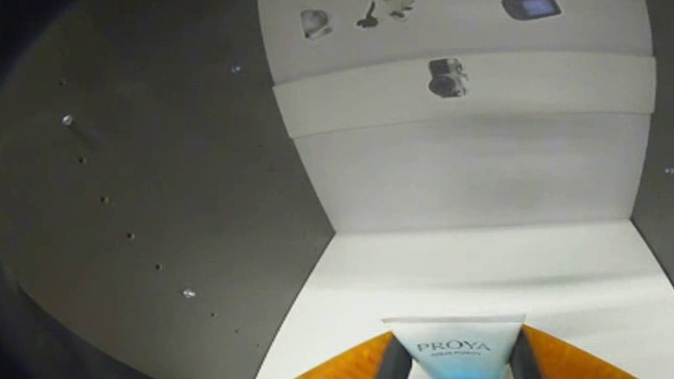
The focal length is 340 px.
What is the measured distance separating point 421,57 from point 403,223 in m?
0.228

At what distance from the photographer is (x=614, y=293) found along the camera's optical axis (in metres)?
0.213

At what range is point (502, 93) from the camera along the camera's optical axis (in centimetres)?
29.7

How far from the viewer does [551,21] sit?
0.781ft

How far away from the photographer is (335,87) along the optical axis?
359 mm

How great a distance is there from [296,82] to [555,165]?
0.308 m

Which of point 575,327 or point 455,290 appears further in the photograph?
point 455,290

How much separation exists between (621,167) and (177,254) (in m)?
0.443

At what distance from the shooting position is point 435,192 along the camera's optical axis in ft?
1.261

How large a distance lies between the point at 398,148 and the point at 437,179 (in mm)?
61

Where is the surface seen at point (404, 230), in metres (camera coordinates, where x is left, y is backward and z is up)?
(-0.083, -0.415, -0.059)

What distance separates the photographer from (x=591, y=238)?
0.289 metres

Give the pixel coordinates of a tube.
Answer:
[457,355]

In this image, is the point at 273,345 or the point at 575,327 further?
the point at 273,345

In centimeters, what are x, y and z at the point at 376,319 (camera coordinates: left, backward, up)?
(-3.0, -29.1, -13.6)

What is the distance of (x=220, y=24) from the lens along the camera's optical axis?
28.8 cm

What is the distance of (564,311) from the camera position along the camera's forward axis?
22.3 cm
